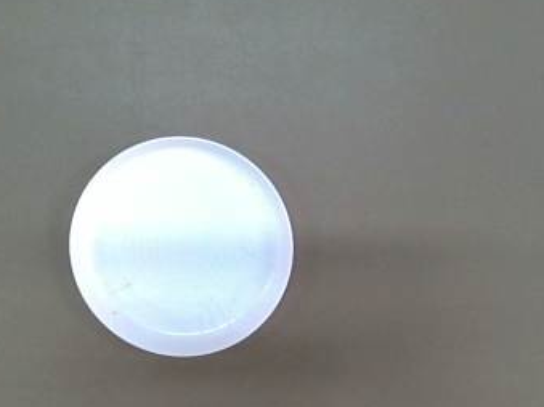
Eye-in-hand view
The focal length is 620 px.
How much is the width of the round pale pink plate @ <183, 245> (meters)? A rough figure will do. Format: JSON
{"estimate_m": 0.18}
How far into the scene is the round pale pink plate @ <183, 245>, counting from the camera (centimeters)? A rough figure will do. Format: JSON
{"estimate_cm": 52}
